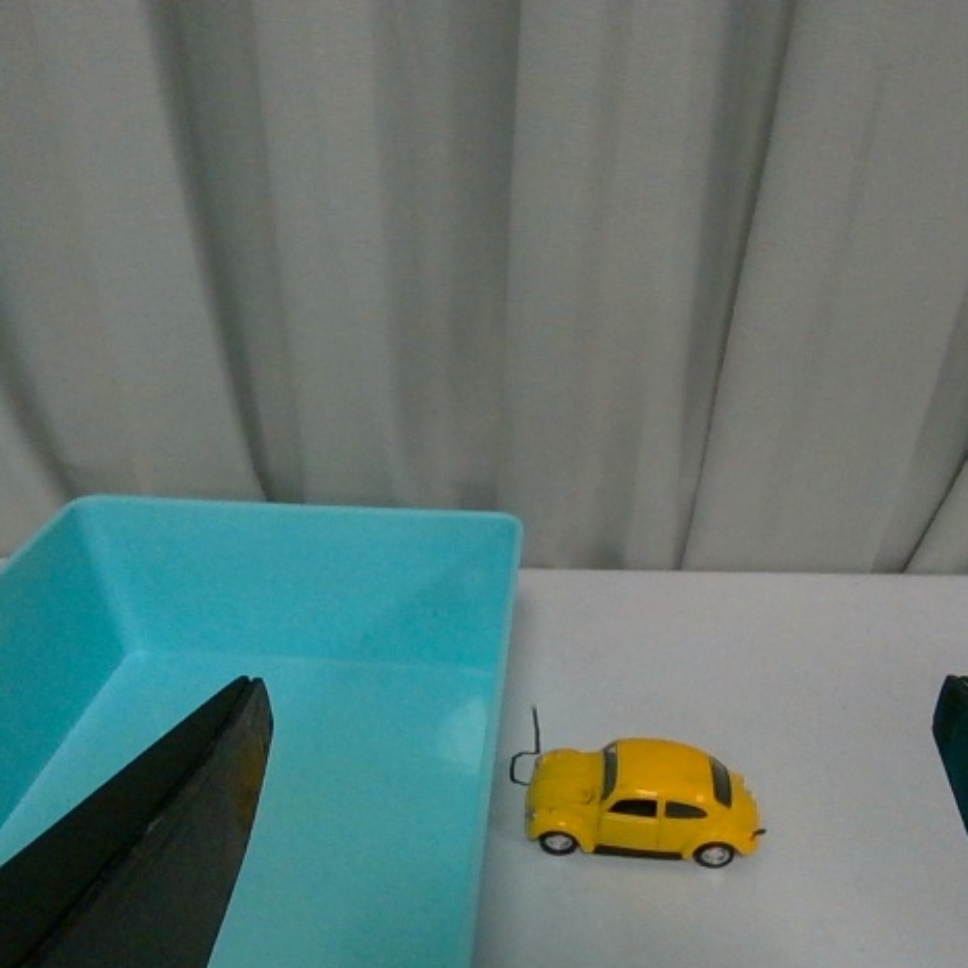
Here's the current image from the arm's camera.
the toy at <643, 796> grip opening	0.052 meters
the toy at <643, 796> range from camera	0.355 meters
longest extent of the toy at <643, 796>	0.104 meters
